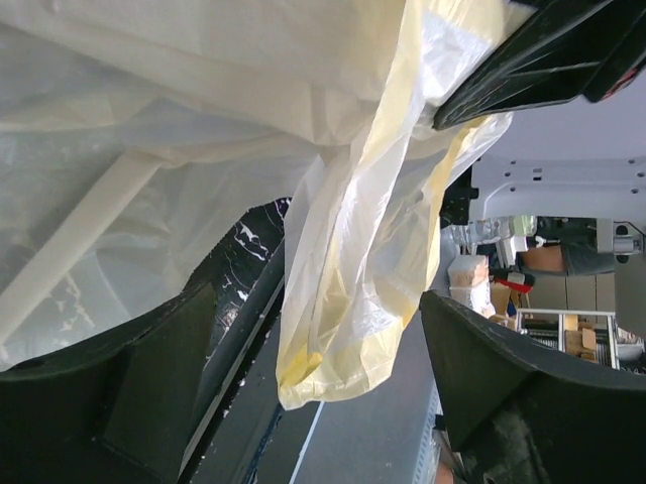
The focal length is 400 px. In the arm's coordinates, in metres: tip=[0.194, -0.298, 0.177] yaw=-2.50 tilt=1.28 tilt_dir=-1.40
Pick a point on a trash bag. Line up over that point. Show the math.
Trash bag: pixel (163, 118)
Where the gripper would land: (92, 297)
Offset right in the picture ≈ 0.019 m
Offset up in the picture ≈ 0.117 m
Picture right, in the arm's axes = (cos(yaw), sin(yaw)) = (cos(-2.50), sin(-2.50)) = (-0.801, -0.598)
Picture up, in the arm's axes = (-sin(yaw), cos(yaw)) = (0.598, -0.801)
Move = offset right × picture right + offset up × picture up = 0.019 × (-0.801, -0.598) + 0.117 × (0.598, -0.801) = (0.055, -0.105) m
New position = tip + move = (0.194, -0.298) + (0.055, -0.105) = (0.249, -0.403) m
Distance to move = √(0.055² + (-0.105)²) = 0.119 m
Lined up to begin with (within 0.02 m)? 0.119 ≥ 0.02, so no
